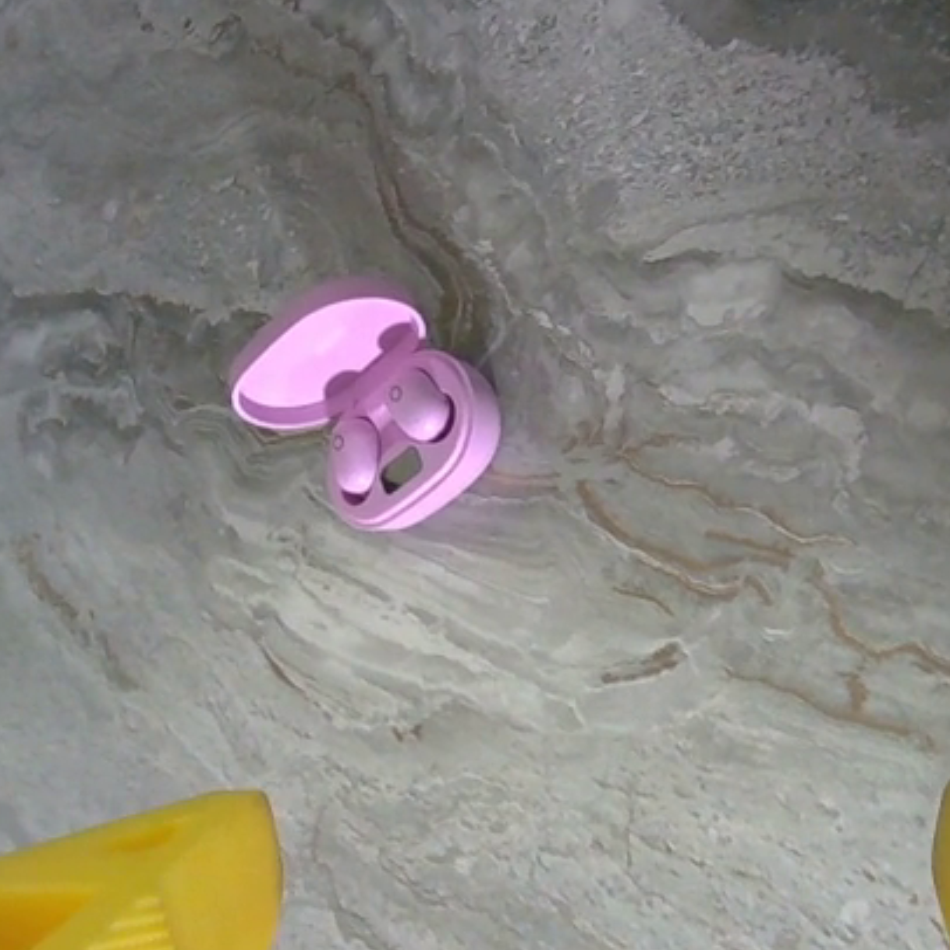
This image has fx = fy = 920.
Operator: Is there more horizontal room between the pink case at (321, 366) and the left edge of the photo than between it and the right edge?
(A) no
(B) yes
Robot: (A)
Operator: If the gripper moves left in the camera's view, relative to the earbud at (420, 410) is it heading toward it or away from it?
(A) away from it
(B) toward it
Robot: (B)
